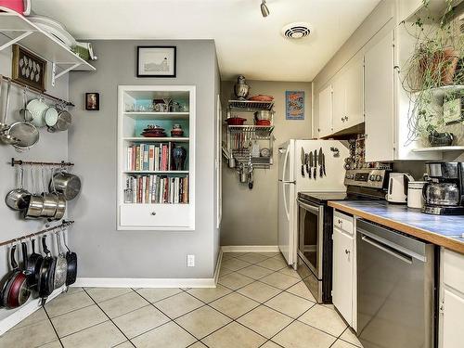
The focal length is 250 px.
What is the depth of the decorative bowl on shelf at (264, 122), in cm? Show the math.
Edge pixels: (255, 122), (270, 122)
True size ≈ 20.6 cm
Size in the image = 270 − 255 = 15 px
Distance = focal length × true size / size in the image = 250 × 20.6 / 15 = 343.3 cm
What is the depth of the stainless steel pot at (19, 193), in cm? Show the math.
Edge pixels: (22, 167), (6, 205)
True size ≈ 31.1 cm
Size in the image = √((22 − 6)² + (205 − 167)²) = 41 px
Distance = focal length × true size / size in the image = 250 × 31.1 / 41 = 189.6 cm
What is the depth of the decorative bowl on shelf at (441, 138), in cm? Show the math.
Edge pixels: (428, 138), (454, 138)
True size ≈ 16.5 cm
Size in the image = 454 − 428 = 26 px
Distance = focal length × true size / size in the image = 250 × 16.5 / 26 = 158.7 cm
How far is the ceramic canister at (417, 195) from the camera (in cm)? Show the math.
Edge pixels: (416, 181), (415, 208)
True size ≈ 18.6 cm
Size in the image = √((416 − 415)² + (208 − 181)²) = 27 px
Distance = focal length × true size / size in the image = 250 × 18.6 / 27 = 172.2 cm
